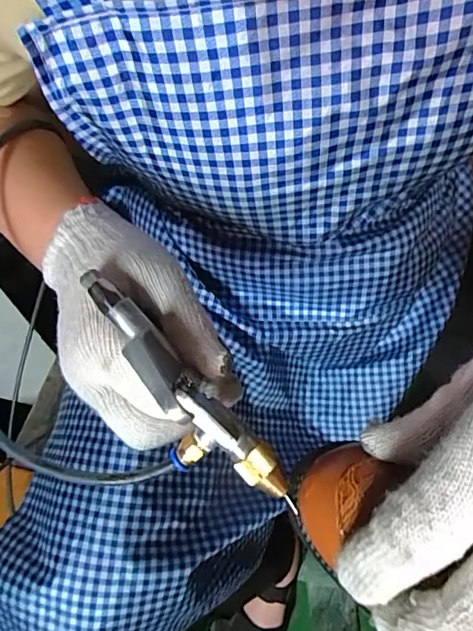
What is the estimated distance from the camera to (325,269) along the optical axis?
413 millimetres

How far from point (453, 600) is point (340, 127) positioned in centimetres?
20.1

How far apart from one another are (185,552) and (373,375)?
27.0cm

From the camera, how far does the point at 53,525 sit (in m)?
0.365

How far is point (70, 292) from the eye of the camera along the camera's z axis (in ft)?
0.740

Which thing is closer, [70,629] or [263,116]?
[263,116]

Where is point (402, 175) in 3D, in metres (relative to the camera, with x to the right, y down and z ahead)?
(0.096, -0.080, 0.257)

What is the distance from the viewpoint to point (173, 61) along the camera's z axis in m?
0.201

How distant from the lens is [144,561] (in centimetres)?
34.4

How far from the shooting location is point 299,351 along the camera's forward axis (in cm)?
46.1

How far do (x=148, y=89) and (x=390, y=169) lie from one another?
0.137 metres

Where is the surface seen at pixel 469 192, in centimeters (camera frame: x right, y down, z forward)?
(24.5, -12.9, 46.9)

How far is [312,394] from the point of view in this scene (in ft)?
1.760

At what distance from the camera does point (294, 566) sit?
664 millimetres

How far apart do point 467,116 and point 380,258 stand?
185 mm

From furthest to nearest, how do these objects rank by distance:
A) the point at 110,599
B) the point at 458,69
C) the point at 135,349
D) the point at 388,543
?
1. the point at 110,599
2. the point at 458,69
3. the point at 135,349
4. the point at 388,543

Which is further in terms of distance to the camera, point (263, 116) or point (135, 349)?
point (263, 116)

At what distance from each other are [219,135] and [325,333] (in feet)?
0.863

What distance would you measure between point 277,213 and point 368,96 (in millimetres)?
85

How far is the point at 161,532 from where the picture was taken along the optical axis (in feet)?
1.188

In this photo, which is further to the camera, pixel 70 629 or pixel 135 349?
pixel 70 629

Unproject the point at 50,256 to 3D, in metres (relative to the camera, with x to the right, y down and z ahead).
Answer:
(-0.103, -0.032, 0.247)

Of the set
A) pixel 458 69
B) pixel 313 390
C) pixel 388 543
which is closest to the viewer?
pixel 388 543
